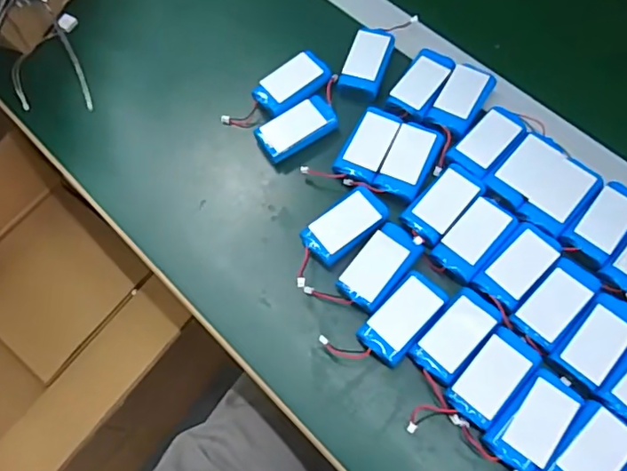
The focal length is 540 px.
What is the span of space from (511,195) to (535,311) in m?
0.095

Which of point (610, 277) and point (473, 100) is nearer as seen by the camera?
point (610, 277)

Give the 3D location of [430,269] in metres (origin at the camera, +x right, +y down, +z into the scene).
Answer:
(0.091, 0.027, 0.419)

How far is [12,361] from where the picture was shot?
67.5cm

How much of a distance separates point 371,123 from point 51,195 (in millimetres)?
495

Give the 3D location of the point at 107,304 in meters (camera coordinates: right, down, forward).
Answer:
(-0.262, 0.087, 0.683)

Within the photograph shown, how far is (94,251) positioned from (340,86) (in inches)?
16.32

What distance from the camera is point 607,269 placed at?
1.305 ft

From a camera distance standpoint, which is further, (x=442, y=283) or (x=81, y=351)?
(x=81, y=351)

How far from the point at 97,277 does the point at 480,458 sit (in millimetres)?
520

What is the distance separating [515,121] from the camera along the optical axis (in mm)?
449

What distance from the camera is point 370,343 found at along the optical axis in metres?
0.393

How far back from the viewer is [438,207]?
424mm

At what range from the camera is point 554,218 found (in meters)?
0.413

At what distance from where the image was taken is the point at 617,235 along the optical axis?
1.317 feet

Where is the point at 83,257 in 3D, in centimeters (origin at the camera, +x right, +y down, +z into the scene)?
(-30.1, 2.8, 70.5)

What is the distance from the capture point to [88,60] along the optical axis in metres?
0.513

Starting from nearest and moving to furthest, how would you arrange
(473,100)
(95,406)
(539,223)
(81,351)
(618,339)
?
(618,339) < (539,223) < (473,100) < (95,406) < (81,351)

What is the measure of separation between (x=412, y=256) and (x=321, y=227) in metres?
0.074

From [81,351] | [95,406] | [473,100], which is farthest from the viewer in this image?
[81,351]

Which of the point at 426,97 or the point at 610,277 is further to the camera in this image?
the point at 426,97

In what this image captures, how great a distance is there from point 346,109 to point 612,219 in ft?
0.752

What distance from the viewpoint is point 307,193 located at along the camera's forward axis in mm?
458
